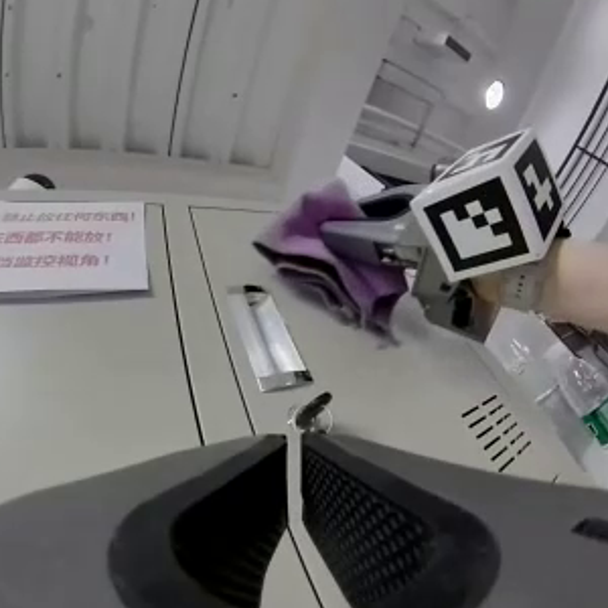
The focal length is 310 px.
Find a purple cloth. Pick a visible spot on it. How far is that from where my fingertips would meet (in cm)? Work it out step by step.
Where the fingertips would meet: at (312, 419), depth ≈ 11.0 cm
Purple cloth: at (361, 294), depth ≈ 27.2 cm
Forward = object depth − fingertip depth = 27.2 − 11.0 = 16.2 cm
Right of the fingertips ≈ 5.5 cm
Down from the fingertips ≈ -3.9 cm
Straight-line distance = √(forward² + right² + down²) = √(16.2² + 5.5² + (-3.9)²) = 17.5 cm
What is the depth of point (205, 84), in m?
1.166
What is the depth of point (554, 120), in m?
3.879
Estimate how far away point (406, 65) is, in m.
3.410
